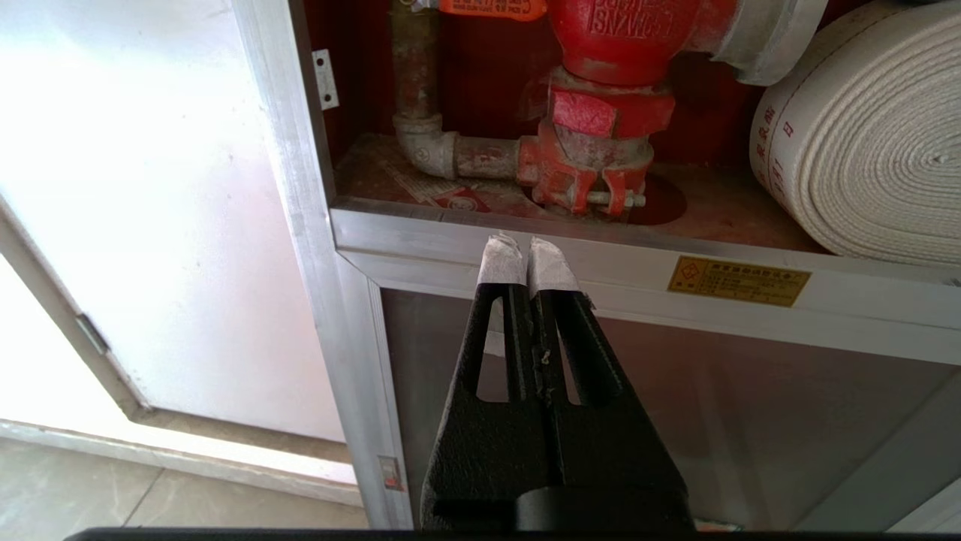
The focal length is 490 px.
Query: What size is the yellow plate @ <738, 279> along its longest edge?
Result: 0.091 m
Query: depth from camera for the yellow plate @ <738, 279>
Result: 0.352 m
